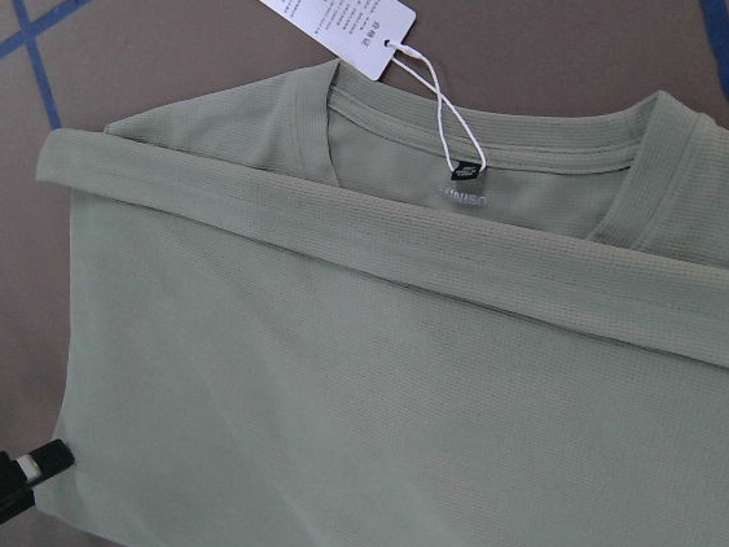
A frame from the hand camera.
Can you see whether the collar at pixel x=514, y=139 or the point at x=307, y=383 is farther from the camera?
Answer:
The point at x=307, y=383.
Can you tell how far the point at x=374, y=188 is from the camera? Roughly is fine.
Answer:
Approximately 34 centimeters.
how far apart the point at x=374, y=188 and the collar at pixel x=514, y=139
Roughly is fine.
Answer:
Approximately 8 centimeters.
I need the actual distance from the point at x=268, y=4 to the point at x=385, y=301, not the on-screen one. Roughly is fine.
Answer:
Approximately 18 centimeters.
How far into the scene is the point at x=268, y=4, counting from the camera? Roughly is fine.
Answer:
Approximately 34 centimeters.
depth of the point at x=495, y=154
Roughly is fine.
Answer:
Approximately 31 centimeters.
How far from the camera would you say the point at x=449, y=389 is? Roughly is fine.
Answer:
Approximately 33 centimeters.
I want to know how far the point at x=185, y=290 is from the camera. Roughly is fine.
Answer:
Approximately 39 centimeters.
